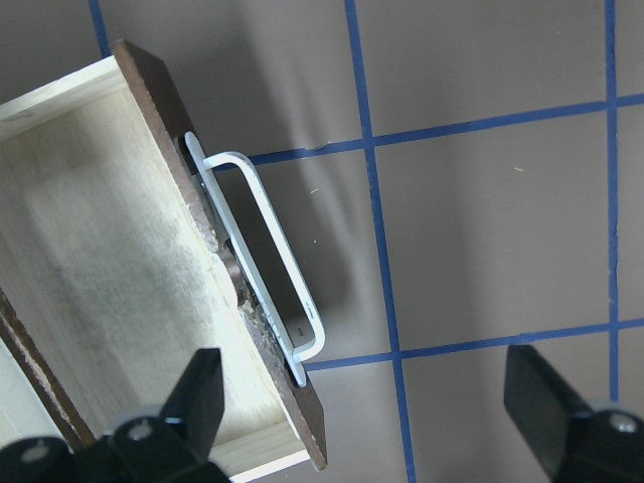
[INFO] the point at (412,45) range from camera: 0.440 m.
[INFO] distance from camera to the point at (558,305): 0.501 m.
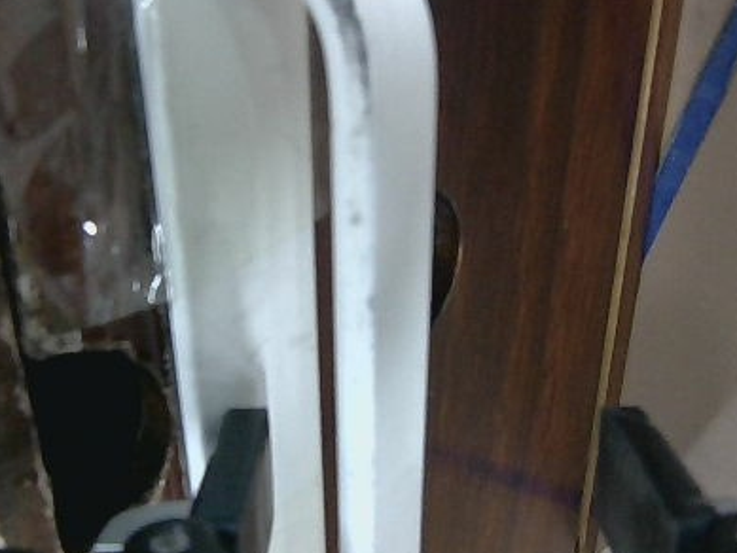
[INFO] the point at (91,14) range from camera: 0.108 m.
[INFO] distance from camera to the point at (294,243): 0.143 m.
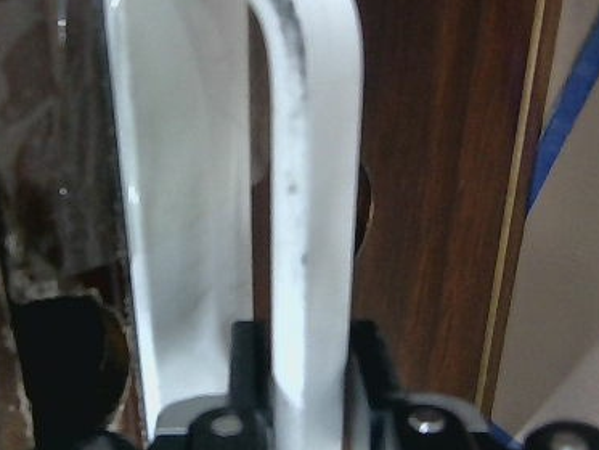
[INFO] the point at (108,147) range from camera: 0.120 m.
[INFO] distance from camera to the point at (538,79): 0.241 m.
